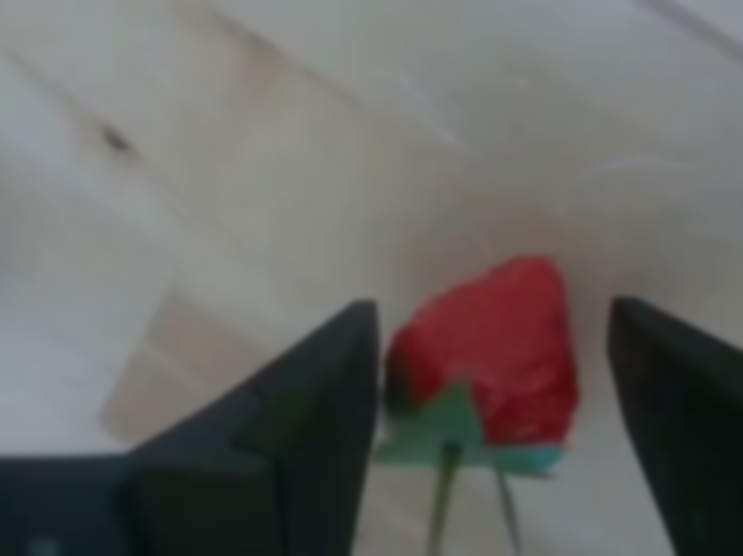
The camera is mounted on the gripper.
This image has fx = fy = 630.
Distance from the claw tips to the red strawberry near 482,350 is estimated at 2.0cm.
